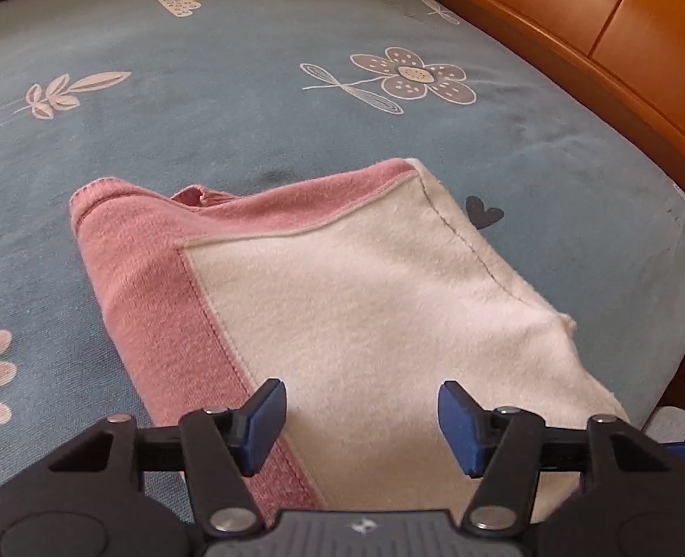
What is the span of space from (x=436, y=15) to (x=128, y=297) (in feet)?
2.530

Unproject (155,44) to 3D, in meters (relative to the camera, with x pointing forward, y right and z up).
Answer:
(0.431, -0.221, 0.272)

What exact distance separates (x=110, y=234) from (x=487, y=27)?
78.2 cm

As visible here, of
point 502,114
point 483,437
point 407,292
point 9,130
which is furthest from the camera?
point 502,114

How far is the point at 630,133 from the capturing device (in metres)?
0.580

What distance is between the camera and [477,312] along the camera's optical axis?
0.237 m

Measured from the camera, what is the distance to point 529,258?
342mm

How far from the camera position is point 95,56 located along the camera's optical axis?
39.5cm

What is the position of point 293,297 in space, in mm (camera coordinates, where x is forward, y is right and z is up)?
(212, -24, -9)

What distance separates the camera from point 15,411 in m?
0.180

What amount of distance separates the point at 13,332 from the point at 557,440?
0.885ft

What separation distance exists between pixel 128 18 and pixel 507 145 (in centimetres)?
51.2

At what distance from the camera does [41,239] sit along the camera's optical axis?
25.0cm

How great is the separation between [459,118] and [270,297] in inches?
13.99

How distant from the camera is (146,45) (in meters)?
0.426

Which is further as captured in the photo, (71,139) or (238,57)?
(238,57)

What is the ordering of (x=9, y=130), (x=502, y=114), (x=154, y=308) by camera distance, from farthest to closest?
(x=502, y=114)
(x=9, y=130)
(x=154, y=308)

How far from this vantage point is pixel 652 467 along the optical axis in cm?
6.8

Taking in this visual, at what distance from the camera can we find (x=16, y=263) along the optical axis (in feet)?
0.765

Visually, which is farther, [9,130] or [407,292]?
[9,130]

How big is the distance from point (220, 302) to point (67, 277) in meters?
0.122

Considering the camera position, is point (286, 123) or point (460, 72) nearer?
point (286, 123)

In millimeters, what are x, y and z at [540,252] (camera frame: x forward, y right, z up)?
(349, 167, 22)
